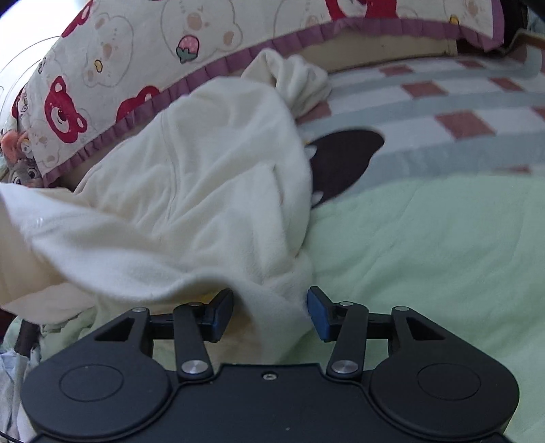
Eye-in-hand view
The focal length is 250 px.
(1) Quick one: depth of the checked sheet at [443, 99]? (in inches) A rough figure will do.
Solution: approximately 11 inches
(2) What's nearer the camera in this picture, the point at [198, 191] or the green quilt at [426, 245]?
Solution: the green quilt at [426, 245]
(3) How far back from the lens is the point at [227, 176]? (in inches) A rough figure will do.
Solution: approximately 10 inches
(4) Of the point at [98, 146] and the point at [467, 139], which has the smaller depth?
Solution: the point at [467, 139]
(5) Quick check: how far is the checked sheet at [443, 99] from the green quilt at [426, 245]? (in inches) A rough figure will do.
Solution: approximately 12 inches
